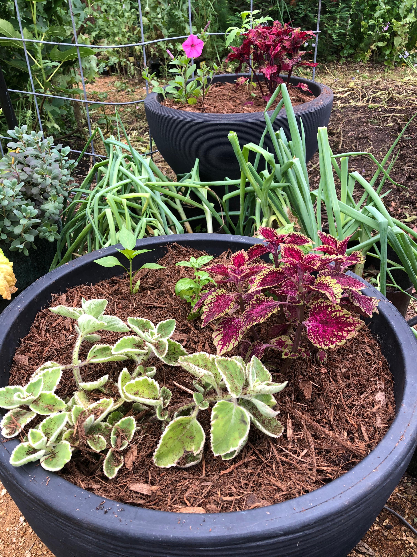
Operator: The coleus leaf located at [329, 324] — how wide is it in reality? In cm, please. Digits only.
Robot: 6.3
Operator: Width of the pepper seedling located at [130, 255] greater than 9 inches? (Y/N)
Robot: N
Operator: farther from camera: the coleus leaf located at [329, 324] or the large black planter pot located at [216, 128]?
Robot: large black planter pot
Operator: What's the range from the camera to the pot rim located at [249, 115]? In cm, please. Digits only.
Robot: 164.5
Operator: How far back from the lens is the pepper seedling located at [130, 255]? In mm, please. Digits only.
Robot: 1179
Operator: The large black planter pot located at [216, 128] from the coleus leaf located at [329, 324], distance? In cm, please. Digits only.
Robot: 87.8
